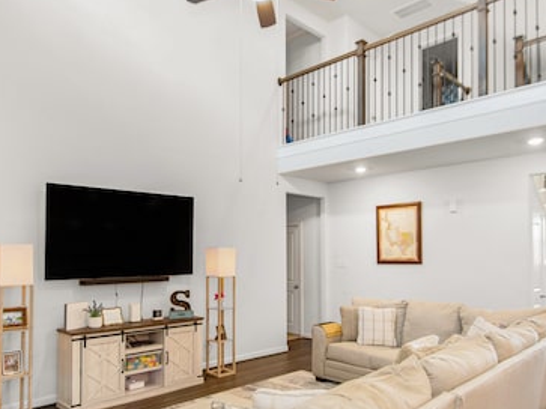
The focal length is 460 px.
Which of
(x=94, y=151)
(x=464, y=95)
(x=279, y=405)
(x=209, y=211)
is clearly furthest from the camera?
(x=464, y=95)

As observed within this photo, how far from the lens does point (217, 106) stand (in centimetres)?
584

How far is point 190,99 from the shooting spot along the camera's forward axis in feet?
18.3

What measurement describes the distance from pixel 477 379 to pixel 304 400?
1.01 m

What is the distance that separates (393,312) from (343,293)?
2185 mm

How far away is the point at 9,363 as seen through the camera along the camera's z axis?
155 inches

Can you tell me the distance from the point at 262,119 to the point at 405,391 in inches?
192

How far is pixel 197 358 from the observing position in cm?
484

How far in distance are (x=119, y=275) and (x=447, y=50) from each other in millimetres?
6299

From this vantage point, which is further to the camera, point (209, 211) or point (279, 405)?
point (209, 211)

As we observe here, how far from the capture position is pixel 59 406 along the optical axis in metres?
4.13

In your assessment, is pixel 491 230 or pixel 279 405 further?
pixel 491 230

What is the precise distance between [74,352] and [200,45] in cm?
375

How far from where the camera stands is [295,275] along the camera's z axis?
752 centimetres

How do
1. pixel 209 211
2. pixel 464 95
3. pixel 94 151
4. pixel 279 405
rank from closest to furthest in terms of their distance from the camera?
pixel 279 405
pixel 94 151
pixel 209 211
pixel 464 95

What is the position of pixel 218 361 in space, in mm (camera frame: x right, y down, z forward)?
(-599, 1762, 5035)

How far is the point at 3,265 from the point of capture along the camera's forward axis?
11.9ft

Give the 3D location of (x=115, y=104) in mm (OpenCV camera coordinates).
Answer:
(-1625, -1021, 4921)

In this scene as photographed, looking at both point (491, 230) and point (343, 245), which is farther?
point (343, 245)

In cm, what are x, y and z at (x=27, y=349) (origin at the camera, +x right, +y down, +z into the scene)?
(-214, 128, 404)

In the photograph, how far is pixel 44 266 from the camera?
427 cm

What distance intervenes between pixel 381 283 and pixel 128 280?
3.52 metres

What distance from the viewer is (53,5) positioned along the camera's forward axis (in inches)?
182
